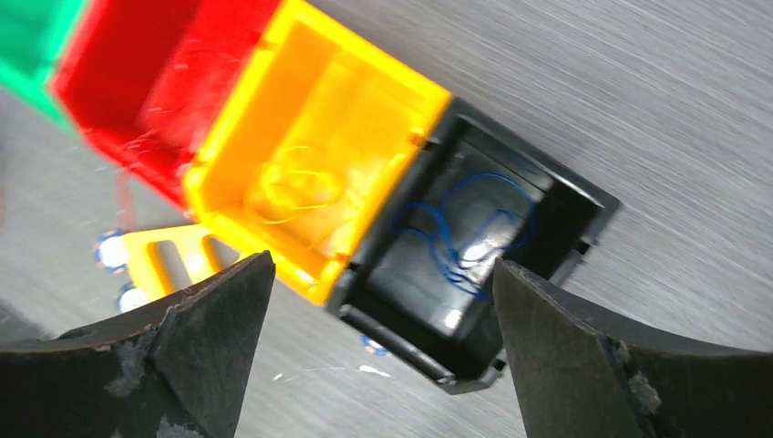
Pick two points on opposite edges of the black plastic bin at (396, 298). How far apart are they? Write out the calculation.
Real size: about 17.6 cm
Edges: (403, 359), (538, 151)
Size in pixels = sqrt((538 - 403)^2 + (359 - 151)^2) = 248 px
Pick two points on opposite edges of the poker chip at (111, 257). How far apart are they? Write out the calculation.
Real size: about 3.8 cm
Edges: (107, 232), (114, 272)
Size in pixels = sqrt((114 - 107)^2 + (272 - 232)^2) = 41 px
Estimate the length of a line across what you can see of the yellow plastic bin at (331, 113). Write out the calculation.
Real size: about 17.8 cm
Edges: (241, 252), (370, 45)
Size in pixels = sqrt((370 - 241)^2 + (252 - 45)^2) = 244 px
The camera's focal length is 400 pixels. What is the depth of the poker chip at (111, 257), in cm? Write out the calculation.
Distance from the camera = focal length * real size / size in pixels = 400 * 3.8 / 41 = 37.1 cm
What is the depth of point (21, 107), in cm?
36.7
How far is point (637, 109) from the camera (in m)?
0.297
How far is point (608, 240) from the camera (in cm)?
30.8
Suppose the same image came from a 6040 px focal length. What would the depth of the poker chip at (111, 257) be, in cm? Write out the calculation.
Distance from the camera = focal length * real size / size in pixels = 6040 * 3.8 / 41 = 559.8 cm
